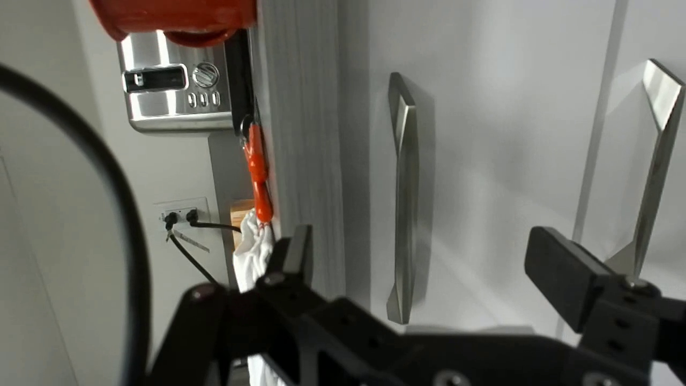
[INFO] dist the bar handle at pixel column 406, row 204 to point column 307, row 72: 10.4cm
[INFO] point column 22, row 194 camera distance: 73.5cm
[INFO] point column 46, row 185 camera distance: 75.2cm
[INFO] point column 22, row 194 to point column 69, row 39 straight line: 30.6cm
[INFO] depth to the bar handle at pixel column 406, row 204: 25.3cm
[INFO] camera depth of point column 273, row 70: 20.1cm
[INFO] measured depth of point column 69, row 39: 74.9cm
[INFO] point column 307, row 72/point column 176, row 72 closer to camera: point column 307, row 72
